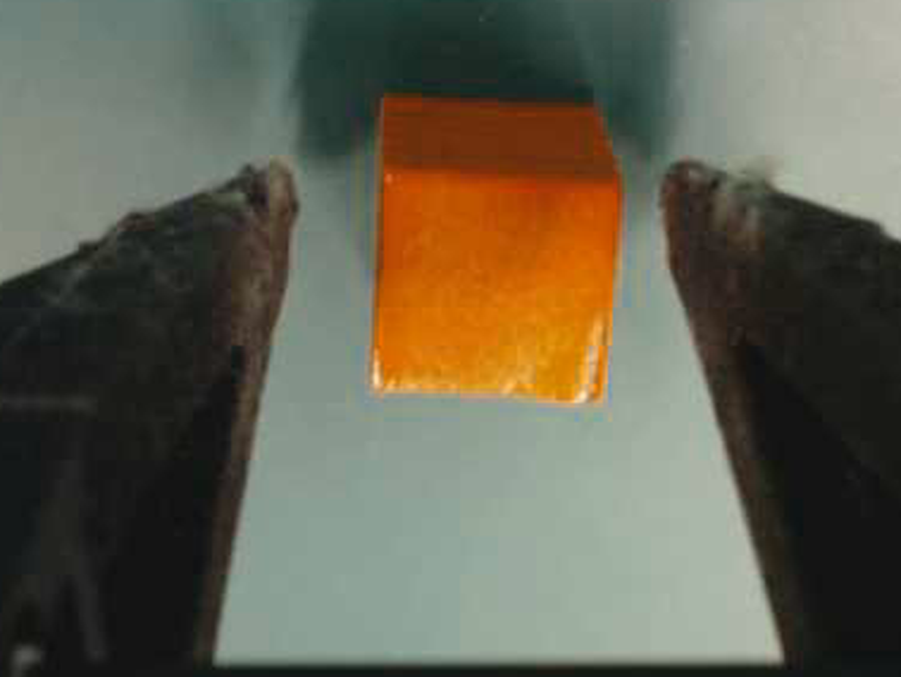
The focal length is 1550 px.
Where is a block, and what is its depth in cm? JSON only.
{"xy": [496, 246], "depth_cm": 15.6}
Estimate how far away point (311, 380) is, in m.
0.193
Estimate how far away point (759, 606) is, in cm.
20.7
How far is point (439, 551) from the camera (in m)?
0.203
